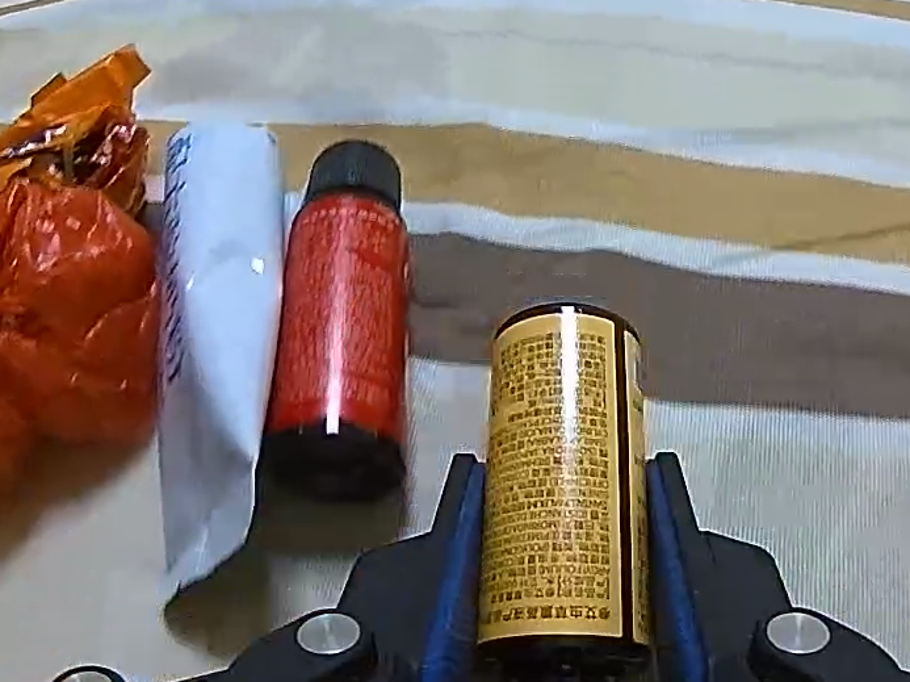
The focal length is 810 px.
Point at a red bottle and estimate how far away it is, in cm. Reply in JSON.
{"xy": [340, 329], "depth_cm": 12.7}
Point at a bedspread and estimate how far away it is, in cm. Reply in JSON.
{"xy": [827, 354], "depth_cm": 14.5}
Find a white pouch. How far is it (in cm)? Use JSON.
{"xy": [209, 329], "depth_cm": 12.2}
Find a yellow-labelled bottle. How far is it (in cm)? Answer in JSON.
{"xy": [561, 471], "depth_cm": 10.5}
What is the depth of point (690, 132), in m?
0.186
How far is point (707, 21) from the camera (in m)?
0.217
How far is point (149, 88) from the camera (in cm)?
21.7
